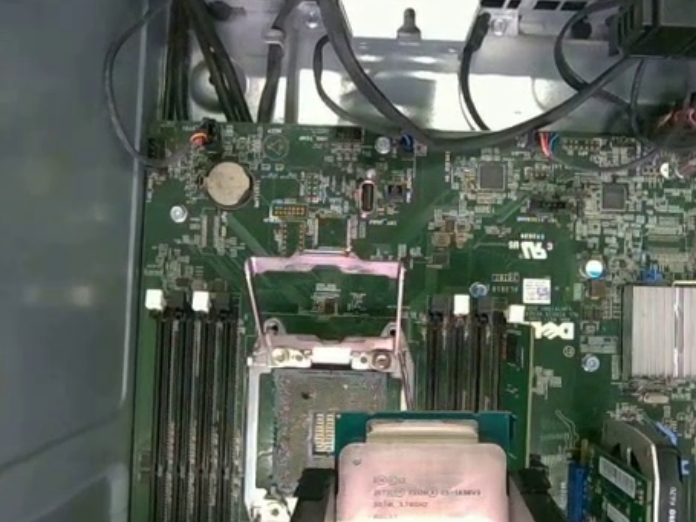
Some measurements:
**Identify the one closer to the camera: the surface at x=118, y=293 or the surface at x=634, y=518. Tell me briefly.**
The surface at x=634, y=518, I think.

**For this image, determine the depth of the cpu cover @ x=326, y=283. Tell me briefly.**
28.4 cm or so.

**How much more distant than the heatsink @ x=679, y=329 is the surface at x=207, y=100? Tell me briefly.**
Approximately 4.1 cm.

**What's the range from the camera to the surface at x=72, y=349? Tell me briefly.**
It's roughly 23.4 cm from the lens.

**What's the distance from my viewpoint to the surface at x=647, y=478? Tell me briefly.**
Around 21.1 cm.

